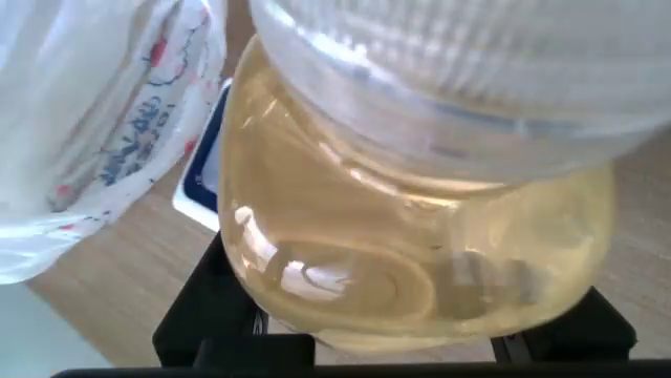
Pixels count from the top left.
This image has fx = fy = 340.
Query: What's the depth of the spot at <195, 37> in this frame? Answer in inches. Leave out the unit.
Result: 14.1
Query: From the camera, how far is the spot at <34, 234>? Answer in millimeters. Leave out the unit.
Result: 263
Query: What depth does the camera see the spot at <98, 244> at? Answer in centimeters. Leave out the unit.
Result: 32.2
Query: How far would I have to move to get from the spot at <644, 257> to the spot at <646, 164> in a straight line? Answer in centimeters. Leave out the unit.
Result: 6.4
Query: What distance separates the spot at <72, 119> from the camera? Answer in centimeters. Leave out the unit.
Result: 36.2
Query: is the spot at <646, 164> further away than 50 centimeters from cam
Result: Nope.
